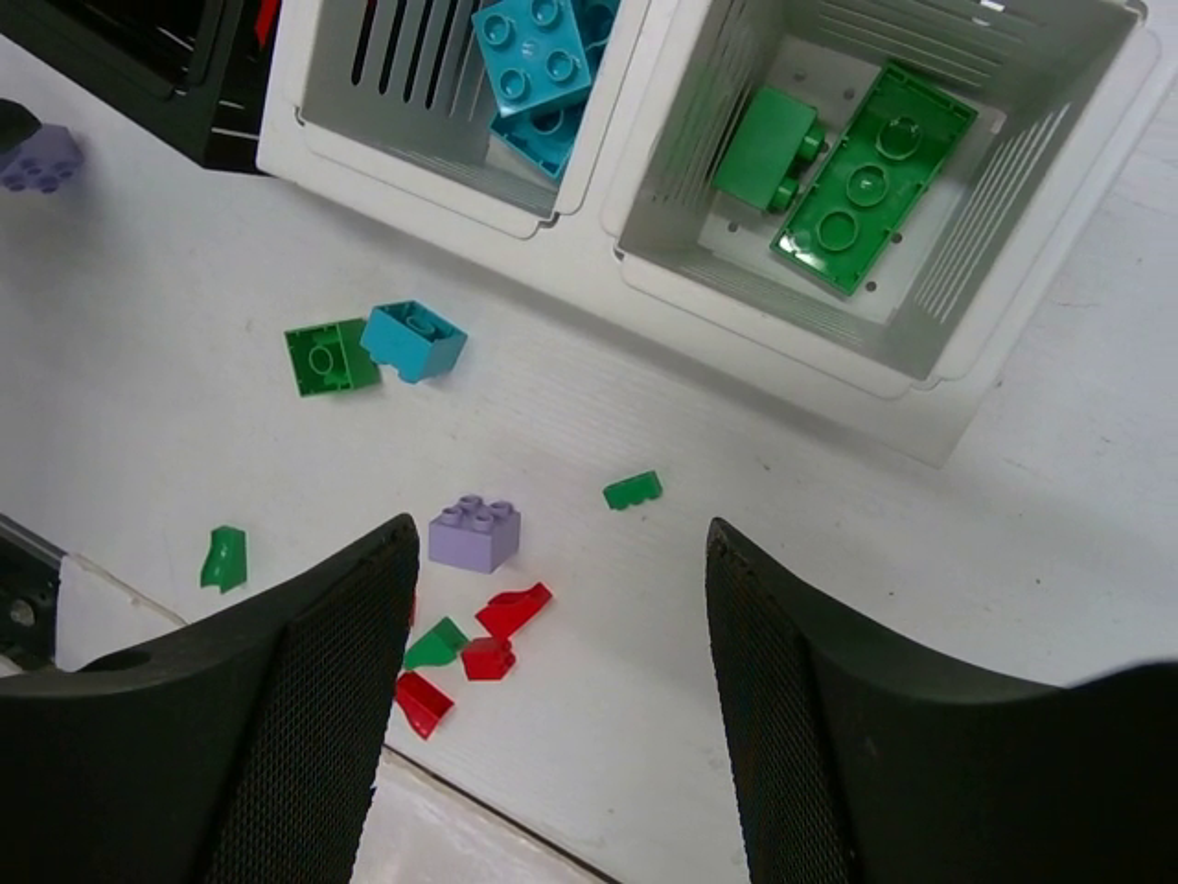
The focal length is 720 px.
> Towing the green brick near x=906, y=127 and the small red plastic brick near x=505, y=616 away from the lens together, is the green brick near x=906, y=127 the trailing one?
yes
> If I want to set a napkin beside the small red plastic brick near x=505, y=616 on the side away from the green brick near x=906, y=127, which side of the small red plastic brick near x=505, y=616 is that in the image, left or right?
left
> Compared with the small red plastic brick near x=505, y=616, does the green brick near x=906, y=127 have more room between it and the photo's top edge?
no
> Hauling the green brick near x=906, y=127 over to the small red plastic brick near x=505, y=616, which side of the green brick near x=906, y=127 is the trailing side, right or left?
right
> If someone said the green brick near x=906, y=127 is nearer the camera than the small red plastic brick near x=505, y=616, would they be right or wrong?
right
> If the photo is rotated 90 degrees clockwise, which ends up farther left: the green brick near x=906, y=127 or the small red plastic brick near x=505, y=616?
the small red plastic brick
